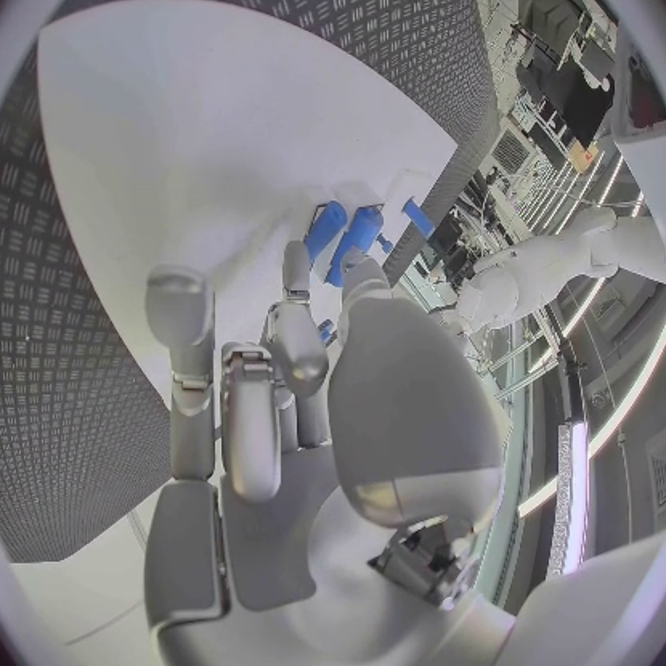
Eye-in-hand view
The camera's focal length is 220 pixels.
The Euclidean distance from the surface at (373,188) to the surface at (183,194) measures 142 millimetres.
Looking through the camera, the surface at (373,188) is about 160 millimetres away.
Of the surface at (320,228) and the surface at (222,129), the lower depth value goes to the surface at (222,129).
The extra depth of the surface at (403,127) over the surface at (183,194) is 66 millimetres.
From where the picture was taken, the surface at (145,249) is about 64 millimetres away.
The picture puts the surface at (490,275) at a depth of 326 millimetres.
